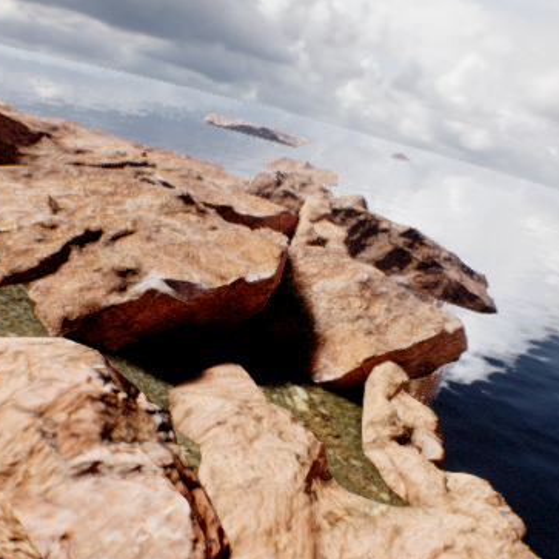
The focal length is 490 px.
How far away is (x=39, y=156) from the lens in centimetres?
7502

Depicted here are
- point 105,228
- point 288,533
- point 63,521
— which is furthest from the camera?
point 105,228

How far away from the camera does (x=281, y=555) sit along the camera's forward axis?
23.4 m

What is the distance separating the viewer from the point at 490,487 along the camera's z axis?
42.7m

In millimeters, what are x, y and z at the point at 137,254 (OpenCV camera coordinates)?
(-12594, -1995, 43450)

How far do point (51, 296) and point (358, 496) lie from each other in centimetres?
2781

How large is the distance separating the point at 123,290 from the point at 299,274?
35.8 metres

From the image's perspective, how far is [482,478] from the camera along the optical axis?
154ft

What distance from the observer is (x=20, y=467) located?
1992 centimetres

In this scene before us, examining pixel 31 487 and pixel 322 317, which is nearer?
pixel 31 487

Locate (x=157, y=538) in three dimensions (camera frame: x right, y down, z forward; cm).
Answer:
(-494, 1051, 1854)

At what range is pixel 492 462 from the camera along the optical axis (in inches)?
1958

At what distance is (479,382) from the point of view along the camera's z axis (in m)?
65.9

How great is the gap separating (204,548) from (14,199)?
144 feet

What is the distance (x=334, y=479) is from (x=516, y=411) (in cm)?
3593

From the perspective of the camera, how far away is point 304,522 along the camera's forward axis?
87.0 ft

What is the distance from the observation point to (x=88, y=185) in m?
64.0

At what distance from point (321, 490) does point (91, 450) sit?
15.7 meters

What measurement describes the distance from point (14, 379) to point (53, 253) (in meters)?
21.9

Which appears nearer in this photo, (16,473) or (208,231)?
(16,473)

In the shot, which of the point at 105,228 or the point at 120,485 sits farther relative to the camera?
the point at 105,228

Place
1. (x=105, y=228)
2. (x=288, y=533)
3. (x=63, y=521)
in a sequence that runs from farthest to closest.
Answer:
(x=105, y=228) → (x=288, y=533) → (x=63, y=521)

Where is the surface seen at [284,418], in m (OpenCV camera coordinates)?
(0.29, 9.93, 34.07)
